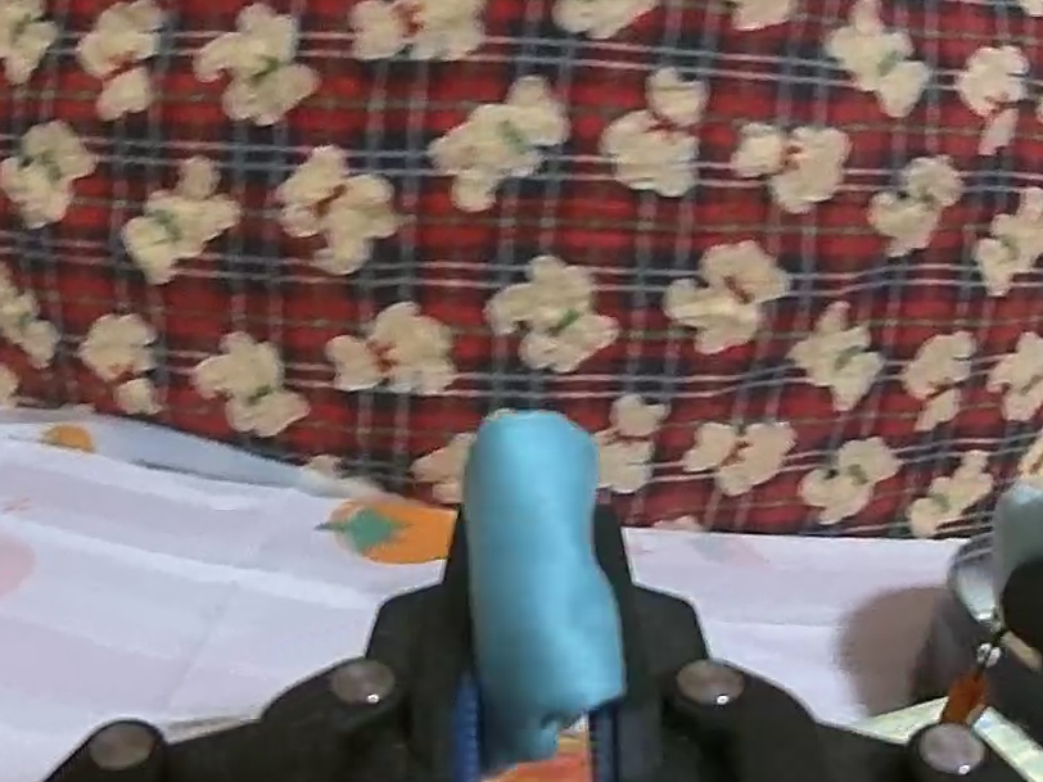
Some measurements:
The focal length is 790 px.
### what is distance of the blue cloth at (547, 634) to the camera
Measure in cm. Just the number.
7.6

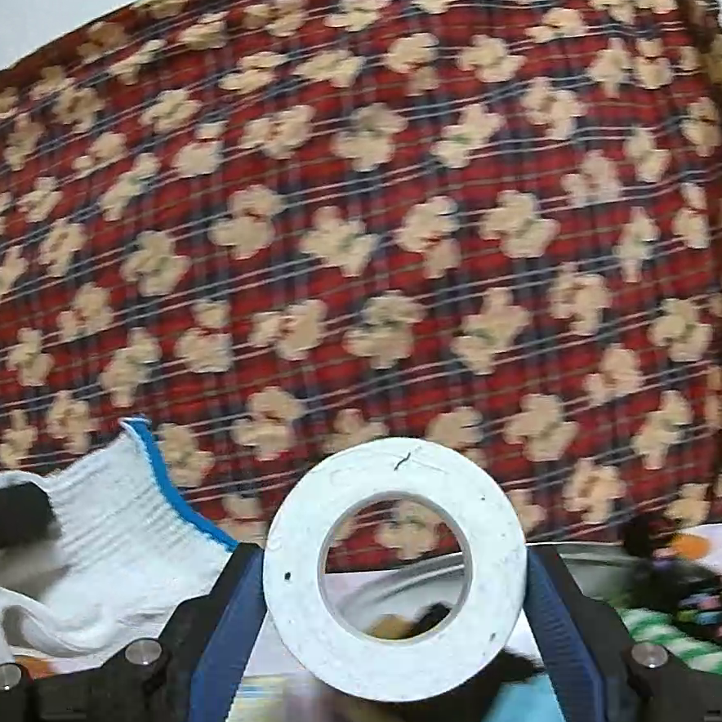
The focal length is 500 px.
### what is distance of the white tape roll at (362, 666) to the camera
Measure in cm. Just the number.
10.6

